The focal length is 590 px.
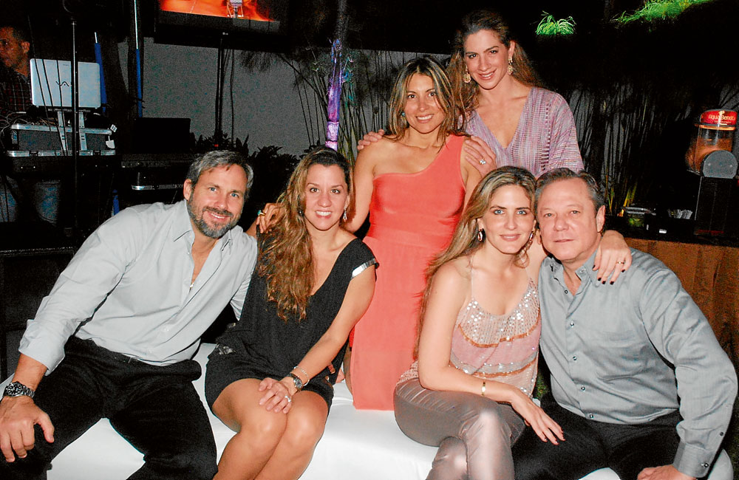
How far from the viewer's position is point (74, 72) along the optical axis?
120 inches

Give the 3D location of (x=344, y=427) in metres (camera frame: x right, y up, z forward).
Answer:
(-0.09, -0.68, 2.12)

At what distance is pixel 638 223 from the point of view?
3.47m

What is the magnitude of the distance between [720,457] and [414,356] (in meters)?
1.06

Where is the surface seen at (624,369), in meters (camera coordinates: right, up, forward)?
(0.84, -0.42, 1.92)

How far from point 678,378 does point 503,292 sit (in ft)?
1.88

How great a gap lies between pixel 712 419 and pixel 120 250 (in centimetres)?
192

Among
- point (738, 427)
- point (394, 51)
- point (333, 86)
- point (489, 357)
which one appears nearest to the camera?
point (489, 357)

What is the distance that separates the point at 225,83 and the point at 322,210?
5.02 meters

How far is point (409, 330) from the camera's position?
7.80ft

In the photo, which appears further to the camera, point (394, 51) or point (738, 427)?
point (394, 51)

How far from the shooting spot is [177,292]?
2.13 metres

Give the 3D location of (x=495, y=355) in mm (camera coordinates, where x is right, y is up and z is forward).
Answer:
(424, -389, 1968)

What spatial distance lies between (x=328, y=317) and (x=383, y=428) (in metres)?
0.45

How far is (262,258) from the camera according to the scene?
2270 mm

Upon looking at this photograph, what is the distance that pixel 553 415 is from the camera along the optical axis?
2.04 meters

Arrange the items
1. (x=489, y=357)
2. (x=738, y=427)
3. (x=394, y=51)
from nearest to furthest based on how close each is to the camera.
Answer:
1. (x=489, y=357)
2. (x=738, y=427)
3. (x=394, y=51)

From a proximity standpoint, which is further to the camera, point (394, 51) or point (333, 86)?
point (394, 51)

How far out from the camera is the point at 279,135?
21.8ft

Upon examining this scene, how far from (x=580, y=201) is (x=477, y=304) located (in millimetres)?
471

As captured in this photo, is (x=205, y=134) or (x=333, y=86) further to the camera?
(x=205, y=134)

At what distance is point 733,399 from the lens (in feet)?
5.43

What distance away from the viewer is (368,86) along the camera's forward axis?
5.51 meters
